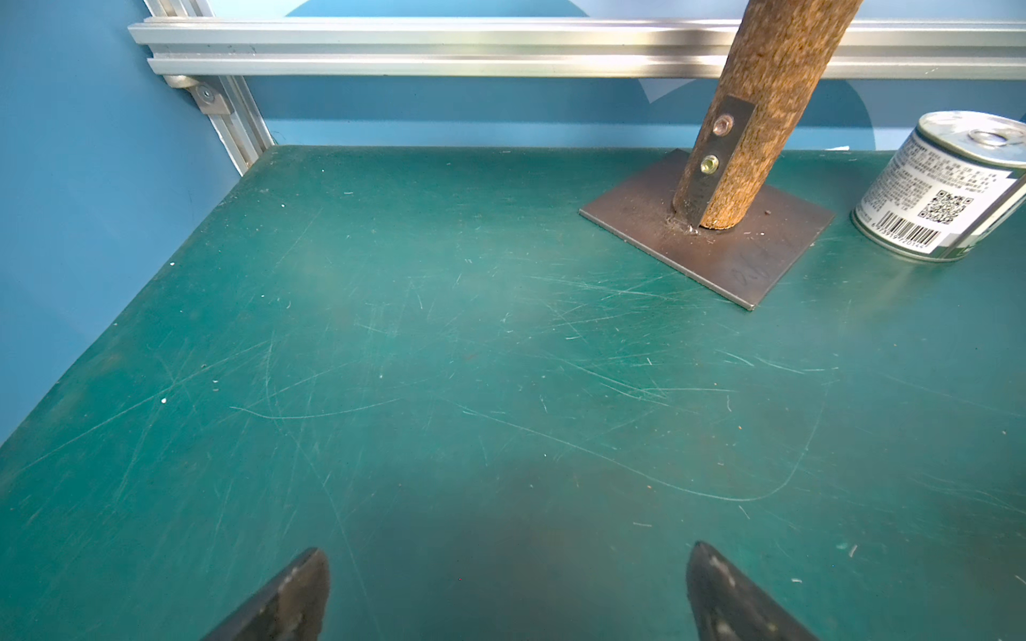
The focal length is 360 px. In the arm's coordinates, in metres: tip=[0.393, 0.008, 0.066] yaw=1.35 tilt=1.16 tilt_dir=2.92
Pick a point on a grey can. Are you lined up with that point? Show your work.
Grey can: at (899, 215)
Going straight down, the gripper lands at: (507, 585)
Gap right in the picture ≈ 0.271 m
Gap up in the picture ≈ 0.199 m
Picture right, in the arm's axes = (cos(yaw), sin(yaw)) = (cos(1.35), sin(1.35)) = (0.219, 0.976)
Picture up, in the arm's axes = (-sin(yaw), cos(yaw)) = (-0.976, 0.219)
Move = gap right * picture right + gap up * picture up = 0.271 * (0.219, 0.976) + 0.199 * (-0.976, 0.219) = (-0.135, 0.308) m
Goal = tip + move = (0.393, 0.008) + (-0.135, 0.308) = (0.258, 0.316) m
Length of the move = sqrt((-0.135)^2 + 0.308^2) = 0.336 m
Lined up (within 0.02 m)? 0.336 >= 0.02, so no
